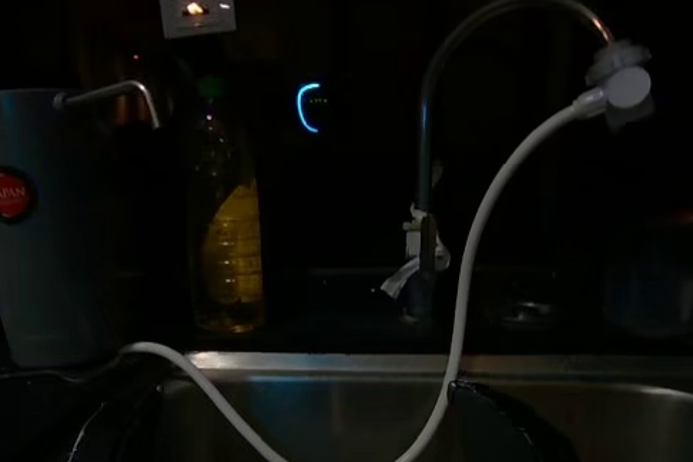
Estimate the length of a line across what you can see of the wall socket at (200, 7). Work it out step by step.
Real span ≈ 7.8 cm
Endpoints: (161, 10), (232, 5)
Span in the image = √((232 − 161)² + (10 − 5)²) = 71 px
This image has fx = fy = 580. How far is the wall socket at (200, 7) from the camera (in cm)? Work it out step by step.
Depth = focal length × real span / span in the image = 580 × 7.8 / 71 = 63.7 cm
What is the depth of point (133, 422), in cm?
8.7
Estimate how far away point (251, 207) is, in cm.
59.8
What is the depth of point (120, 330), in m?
0.56
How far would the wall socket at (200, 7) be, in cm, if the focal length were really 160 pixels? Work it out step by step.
Depth = focal length × real span / span in the image = 160 × 7.8 / 71 = 17.6 cm
